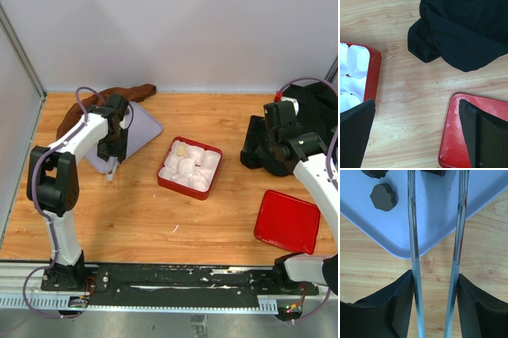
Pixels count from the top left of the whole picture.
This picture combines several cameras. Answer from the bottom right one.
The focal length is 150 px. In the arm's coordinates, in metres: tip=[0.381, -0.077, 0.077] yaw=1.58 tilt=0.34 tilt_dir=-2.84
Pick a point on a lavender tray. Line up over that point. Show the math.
Lavender tray: at (439, 215)
Going straight down, the gripper lands at: (441, 245)
Error right in the picture ≈ -0.003 m
Error up in the picture ≈ 0.041 m
Picture right, in the arm's axes = (cos(yaw), sin(yaw)) = (cos(1.58), sin(1.58)) = (-0.009, 1.000)
Picture up, in the arm's axes = (-sin(yaw), cos(yaw)) = (-1.000, -0.009)
Move = error right × picture right + error up × picture up = -0.003 × (-0.009, 1.000) + 0.041 × (-1.000, -0.009) = (-0.041, -0.003) m
New position = tip + move = (0.381, -0.077) + (-0.041, -0.003) = (0.340, -0.080) m
Length of the move = √((-0.041)² + (-0.003)²) = 0.041 m
Lined up to begin with (within 0.02 m)? 0.041 ≥ 0.02, so no
